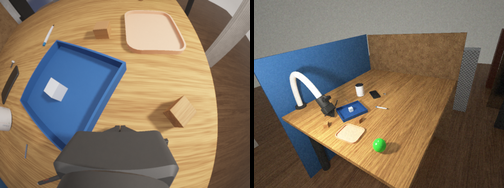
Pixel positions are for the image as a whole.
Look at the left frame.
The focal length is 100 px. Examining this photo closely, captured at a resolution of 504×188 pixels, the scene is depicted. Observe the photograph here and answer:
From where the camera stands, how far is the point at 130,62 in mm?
190

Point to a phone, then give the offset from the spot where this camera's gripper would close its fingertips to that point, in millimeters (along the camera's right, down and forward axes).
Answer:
(10,84), offset (-391, -81, 56)

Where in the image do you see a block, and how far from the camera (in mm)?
(55, 89), 149 mm

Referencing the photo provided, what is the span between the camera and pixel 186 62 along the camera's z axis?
18.4cm

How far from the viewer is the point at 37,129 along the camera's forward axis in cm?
16.3

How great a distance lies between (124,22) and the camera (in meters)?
0.228

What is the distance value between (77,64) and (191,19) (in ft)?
7.857

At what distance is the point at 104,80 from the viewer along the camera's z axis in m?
0.179

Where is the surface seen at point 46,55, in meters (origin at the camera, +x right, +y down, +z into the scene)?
(-0.192, -0.093, 0.187)

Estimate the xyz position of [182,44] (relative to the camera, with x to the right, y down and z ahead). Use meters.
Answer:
(0.131, -0.113, 0.193)

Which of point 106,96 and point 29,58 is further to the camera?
point 29,58

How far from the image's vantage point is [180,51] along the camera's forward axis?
0.590 feet

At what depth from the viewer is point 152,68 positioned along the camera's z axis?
183 millimetres

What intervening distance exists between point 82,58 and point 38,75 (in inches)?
5.01

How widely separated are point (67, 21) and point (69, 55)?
0.182m

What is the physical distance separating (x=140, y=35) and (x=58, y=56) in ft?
0.669

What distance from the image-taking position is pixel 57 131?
157mm

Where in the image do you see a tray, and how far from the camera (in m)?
(80, 95), 0.174 m

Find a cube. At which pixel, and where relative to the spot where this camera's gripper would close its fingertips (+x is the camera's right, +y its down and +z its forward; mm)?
(180, 112), offset (82, -22, -16)

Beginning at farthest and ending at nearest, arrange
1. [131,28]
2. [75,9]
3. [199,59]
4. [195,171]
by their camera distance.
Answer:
[75,9]
[131,28]
[199,59]
[195,171]

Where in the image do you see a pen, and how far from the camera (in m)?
[48,180], 0.119 m

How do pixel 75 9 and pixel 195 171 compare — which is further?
pixel 75 9
